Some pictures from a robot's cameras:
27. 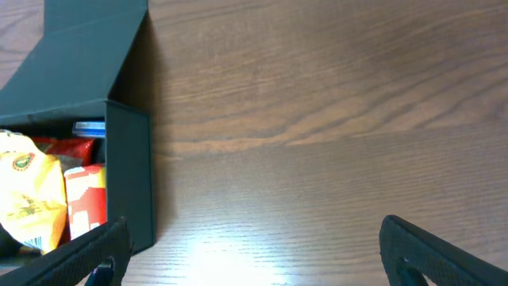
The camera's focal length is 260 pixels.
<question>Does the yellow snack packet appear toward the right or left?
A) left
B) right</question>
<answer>A</answer>
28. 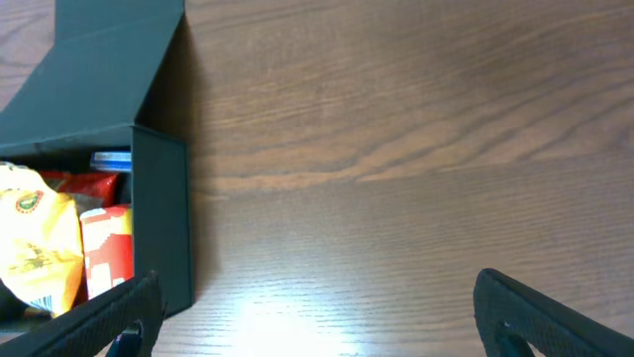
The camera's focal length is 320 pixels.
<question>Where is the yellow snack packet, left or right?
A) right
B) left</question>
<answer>B</answer>
